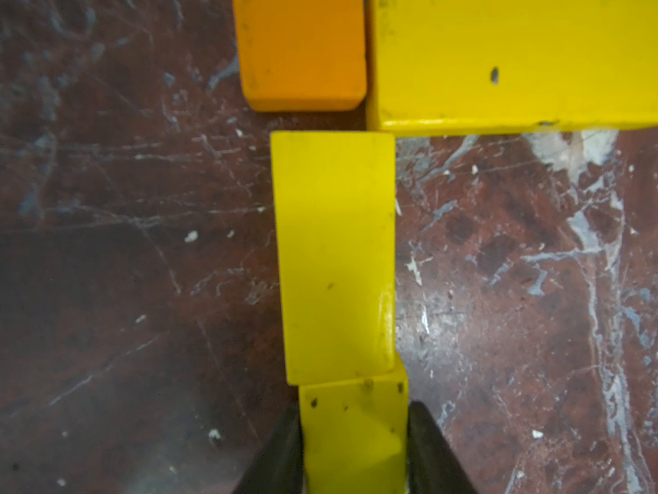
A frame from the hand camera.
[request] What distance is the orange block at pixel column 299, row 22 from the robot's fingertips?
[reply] 102 millimeters
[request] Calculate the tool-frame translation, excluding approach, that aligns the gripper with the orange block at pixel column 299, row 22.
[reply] 12 millimeters left; 100 millimeters up
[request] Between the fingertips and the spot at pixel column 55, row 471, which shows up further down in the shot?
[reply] the spot at pixel column 55, row 471
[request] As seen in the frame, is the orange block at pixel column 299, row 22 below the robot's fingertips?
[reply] no
